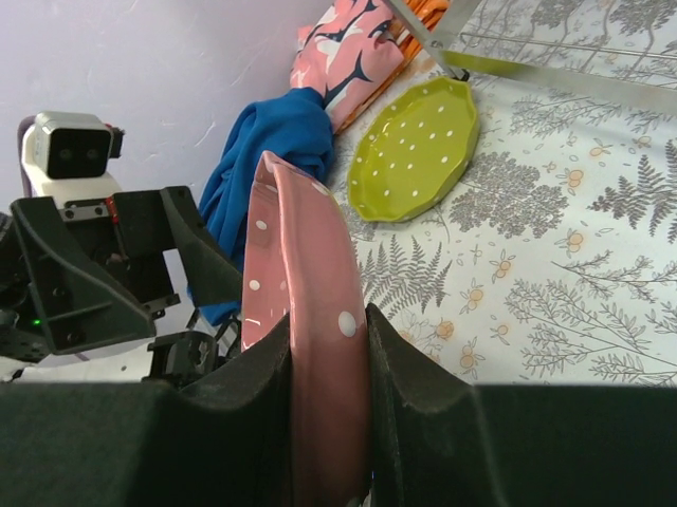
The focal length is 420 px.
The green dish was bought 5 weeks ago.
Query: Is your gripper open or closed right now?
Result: Closed on an object
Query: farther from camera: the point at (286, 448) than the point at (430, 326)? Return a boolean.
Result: False
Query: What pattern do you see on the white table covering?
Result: Ferns and other plants
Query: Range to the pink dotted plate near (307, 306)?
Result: Approximately 106 mm.
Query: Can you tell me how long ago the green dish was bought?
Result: The green dish was bought 5 weeks ago.
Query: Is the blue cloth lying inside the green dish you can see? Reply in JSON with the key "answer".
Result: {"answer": "no"}
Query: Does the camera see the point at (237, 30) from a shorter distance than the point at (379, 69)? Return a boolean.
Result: False
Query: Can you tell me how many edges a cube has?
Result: A cube has 12 edges.
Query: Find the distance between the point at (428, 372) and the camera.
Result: Approximately 85 mm.
